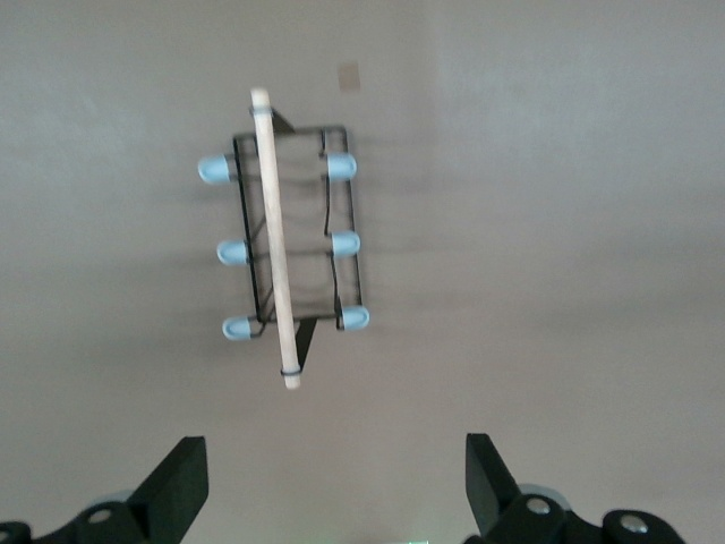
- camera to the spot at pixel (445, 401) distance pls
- 59.0 cm
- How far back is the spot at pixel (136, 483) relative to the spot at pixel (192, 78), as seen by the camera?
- 11.0 cm
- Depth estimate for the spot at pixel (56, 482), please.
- 59.9 cm
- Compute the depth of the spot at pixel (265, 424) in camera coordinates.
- 59.0 cm
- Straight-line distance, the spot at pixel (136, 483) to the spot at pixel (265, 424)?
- 20.4 cm
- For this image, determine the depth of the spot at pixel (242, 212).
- 52.7 cm
